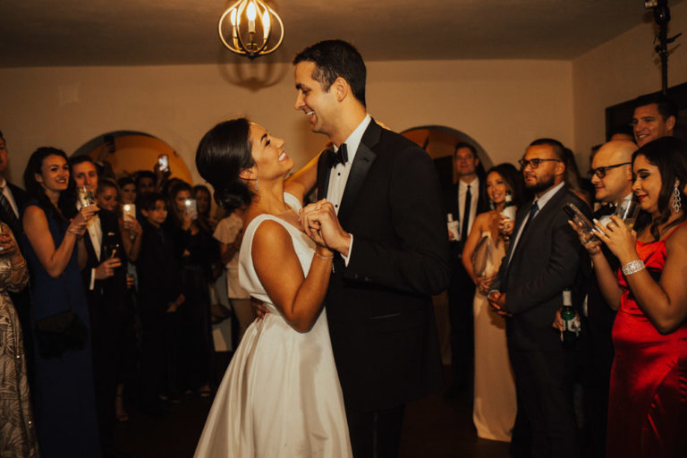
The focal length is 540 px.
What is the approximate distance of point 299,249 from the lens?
1.93 metres

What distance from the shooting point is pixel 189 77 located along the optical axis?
6371mm

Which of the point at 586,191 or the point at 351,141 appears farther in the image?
the point at 586,191

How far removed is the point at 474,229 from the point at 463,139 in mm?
2851

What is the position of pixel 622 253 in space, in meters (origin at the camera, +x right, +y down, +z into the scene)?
(1.08, 0.10, 2.07)

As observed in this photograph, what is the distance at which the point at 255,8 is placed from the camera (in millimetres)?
3191

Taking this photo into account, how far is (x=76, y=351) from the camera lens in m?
3.10

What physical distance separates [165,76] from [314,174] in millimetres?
4605

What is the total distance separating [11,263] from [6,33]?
3.47m

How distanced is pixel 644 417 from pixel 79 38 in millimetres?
5566

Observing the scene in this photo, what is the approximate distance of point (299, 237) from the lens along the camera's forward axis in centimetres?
195

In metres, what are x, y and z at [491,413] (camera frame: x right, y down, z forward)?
(1.09, 1.35, 3.93)

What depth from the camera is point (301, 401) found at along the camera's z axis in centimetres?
180

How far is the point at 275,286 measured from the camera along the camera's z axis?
1766mm

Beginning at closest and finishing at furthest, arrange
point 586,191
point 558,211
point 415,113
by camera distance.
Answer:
point 558,211, point 586,191, point 415,113

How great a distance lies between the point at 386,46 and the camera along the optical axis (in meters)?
5.75

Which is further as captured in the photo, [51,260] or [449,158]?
[449,158]

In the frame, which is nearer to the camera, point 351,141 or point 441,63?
point 351,141

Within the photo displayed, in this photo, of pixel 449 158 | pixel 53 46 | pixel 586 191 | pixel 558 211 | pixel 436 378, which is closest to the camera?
pixel 436 378

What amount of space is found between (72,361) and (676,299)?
3050 mm

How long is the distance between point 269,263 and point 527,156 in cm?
207

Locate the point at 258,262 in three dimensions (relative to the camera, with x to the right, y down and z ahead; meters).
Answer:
(-0.28, 0.11, 1.80)

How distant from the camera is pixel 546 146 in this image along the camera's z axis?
124 inches
